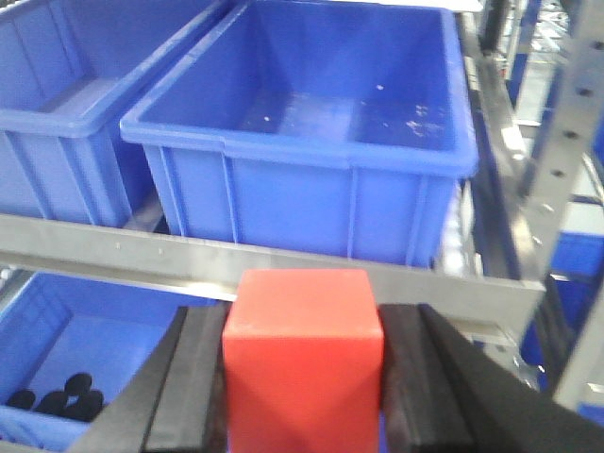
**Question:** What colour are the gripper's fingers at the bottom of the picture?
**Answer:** The gripper's fingers are dark grey to black.

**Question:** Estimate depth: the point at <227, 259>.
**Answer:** 0.539 m

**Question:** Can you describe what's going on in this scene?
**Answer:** A dark gripper is holding a red block in front of a metal frame. Several open blue bins sit on the frame, and another blue container lower down on the left has some small dark round objects in it.

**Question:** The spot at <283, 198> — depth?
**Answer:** 0.488 m

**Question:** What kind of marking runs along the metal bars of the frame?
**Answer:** Rows of evenly spaced slots or holes

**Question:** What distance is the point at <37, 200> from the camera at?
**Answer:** 0.550 m

